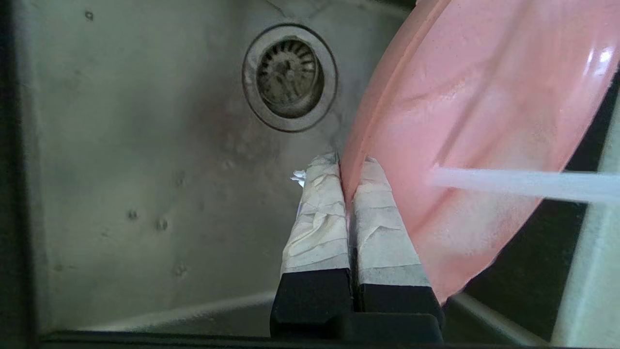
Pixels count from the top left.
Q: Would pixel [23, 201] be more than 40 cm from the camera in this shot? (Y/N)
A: N
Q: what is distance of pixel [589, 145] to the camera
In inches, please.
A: 12.7 in
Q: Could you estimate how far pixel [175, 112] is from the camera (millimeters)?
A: 280 mm
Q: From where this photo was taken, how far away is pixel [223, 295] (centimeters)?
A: 34.3 cm
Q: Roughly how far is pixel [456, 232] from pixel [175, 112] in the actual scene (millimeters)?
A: 245 mm
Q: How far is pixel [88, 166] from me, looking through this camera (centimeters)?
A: 25.3 cm
